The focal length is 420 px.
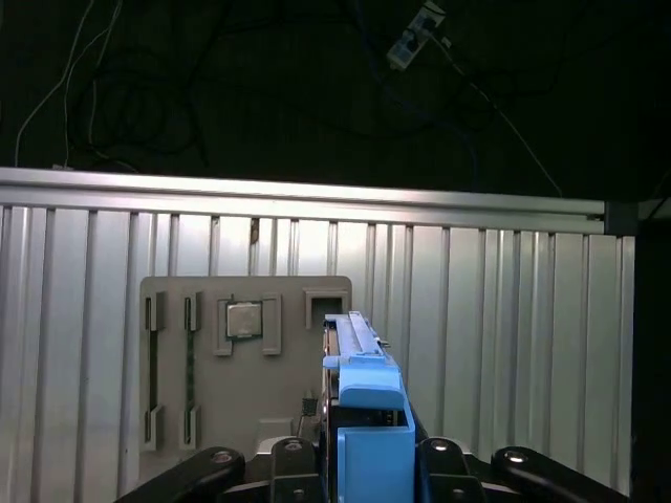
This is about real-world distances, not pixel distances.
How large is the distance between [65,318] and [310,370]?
0.246 metres

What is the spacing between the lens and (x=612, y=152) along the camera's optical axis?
53.79 inches

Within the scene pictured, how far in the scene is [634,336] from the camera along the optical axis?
0.461 metres

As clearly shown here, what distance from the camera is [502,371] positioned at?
0.443 meters

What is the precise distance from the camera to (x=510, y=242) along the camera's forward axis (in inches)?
17.58

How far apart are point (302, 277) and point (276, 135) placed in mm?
939

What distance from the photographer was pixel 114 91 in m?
1.224

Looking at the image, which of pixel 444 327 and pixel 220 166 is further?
pixel 220 166

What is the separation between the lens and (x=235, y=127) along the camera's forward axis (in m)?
1.248

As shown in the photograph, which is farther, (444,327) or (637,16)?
(637,16)

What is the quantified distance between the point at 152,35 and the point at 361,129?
27.12 inches

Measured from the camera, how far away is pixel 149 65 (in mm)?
1232

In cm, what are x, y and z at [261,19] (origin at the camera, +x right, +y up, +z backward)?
(-22.7, 72.9, -126.0)

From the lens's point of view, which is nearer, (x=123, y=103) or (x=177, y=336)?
(x=177, y=336)

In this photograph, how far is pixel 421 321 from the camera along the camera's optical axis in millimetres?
436

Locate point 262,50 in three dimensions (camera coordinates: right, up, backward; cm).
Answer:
(-22.3, 63.1, -125.9)

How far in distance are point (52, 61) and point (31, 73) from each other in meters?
0.070

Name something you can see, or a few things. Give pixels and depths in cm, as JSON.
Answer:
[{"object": "disk", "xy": [367, 396], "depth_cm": 11.1}]
